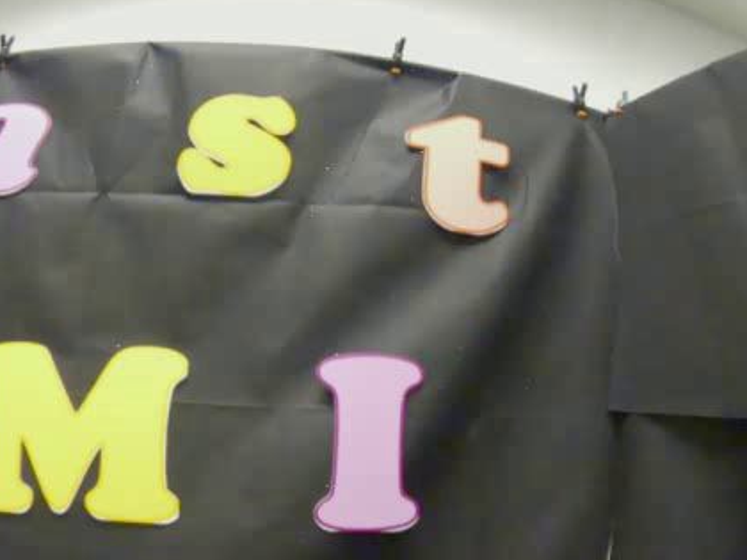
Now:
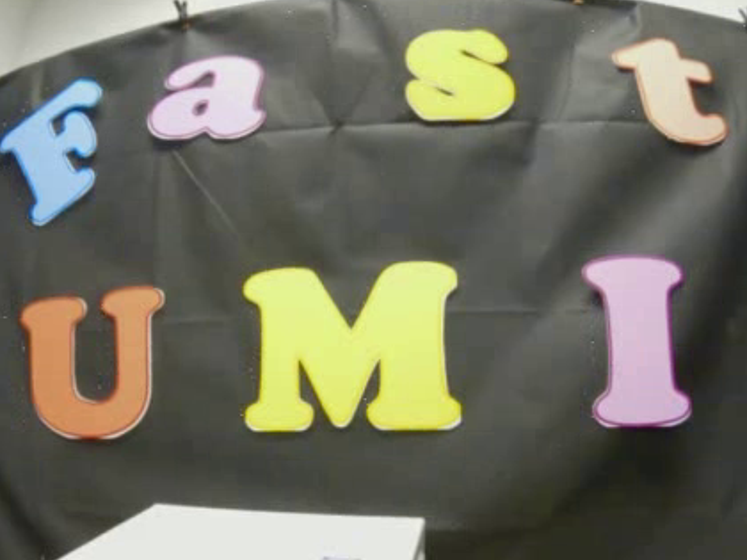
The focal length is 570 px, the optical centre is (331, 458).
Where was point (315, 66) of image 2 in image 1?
[101, 124]
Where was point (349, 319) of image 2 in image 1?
[75, 401]
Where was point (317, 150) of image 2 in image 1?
[77, 216]
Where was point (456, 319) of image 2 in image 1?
[181, 410]
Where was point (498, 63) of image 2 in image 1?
[282, 135]
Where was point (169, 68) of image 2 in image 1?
out of view
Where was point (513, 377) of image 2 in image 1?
[234, 475]
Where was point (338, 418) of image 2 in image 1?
[57, 504]
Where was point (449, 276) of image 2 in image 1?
[180, 364]
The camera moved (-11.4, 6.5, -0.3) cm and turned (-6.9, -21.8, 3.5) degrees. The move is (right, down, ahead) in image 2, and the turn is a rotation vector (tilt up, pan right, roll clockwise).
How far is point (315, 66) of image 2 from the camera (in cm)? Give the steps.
Match in image 1: (101, 124)
Lens distortion: too large to triangulate
Depth by eye ~ 83.5 cm
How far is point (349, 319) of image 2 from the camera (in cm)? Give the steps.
Match in image 1: (75, 401)
Lens distortion: too large to triangulate
Depth by eye ~ 92.9 cm
